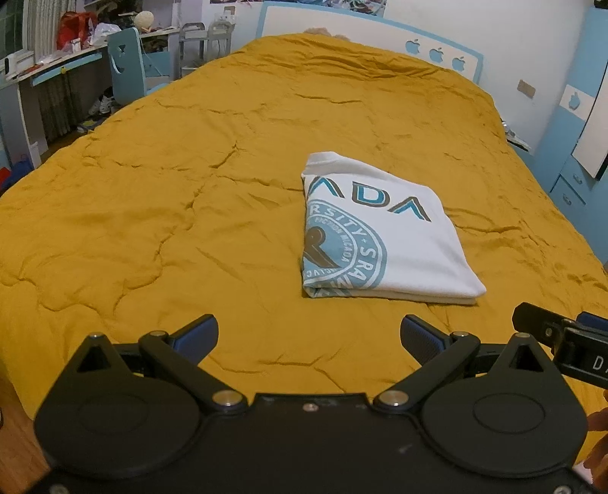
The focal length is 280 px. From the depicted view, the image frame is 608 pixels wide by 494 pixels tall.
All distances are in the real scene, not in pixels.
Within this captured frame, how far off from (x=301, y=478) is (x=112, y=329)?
0.262m

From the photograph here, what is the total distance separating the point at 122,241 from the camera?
307mm

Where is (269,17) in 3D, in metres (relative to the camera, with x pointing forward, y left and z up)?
(1.378, 0.267, 1.506)

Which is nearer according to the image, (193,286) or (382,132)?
(193,286)

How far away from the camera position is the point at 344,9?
131.1cm

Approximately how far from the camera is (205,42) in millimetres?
1374

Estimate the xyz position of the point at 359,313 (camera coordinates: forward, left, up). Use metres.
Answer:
(0.304, -0.053, -0.071)

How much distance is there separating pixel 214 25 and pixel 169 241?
1.599m

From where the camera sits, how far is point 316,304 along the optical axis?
30.7 cm

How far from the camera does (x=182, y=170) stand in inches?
18.26

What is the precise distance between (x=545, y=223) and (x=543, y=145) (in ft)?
5.665

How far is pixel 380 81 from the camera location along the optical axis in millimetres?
1264

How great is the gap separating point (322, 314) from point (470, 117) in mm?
1400

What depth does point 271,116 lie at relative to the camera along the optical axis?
71.8cm

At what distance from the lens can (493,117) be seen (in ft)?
4.093

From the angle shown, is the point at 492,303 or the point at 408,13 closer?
the point at 492,303

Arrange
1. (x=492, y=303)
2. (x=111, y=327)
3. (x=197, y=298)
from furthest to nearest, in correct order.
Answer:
(x=492, y=303)
(x=197, y=298)
(x=111, y=327)

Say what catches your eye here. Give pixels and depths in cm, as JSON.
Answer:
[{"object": "bed", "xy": [159, 212], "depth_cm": 36.4}]
